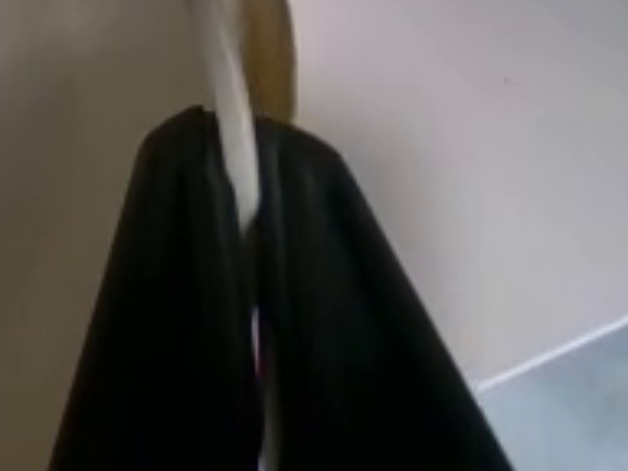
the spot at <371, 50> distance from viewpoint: 20.1cm
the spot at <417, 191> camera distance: 19.8cm
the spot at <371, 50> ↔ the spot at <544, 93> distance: 3.2cm
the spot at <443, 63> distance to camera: 19.8cm
